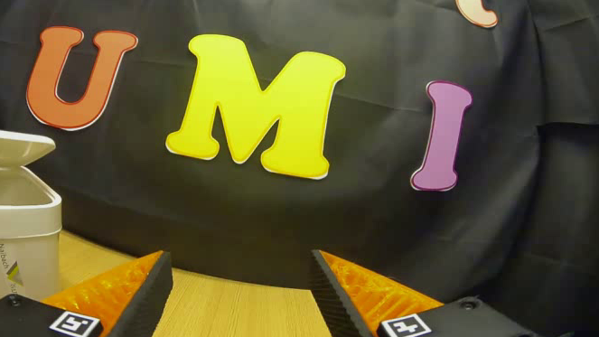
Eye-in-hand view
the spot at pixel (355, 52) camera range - 62.2 cm.
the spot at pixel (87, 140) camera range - 53.0 cm.
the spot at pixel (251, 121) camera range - 58.6 cm.
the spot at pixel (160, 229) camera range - 59.2 cm.
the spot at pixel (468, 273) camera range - 73.3 cm.
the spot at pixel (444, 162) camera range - 66.2 cm.
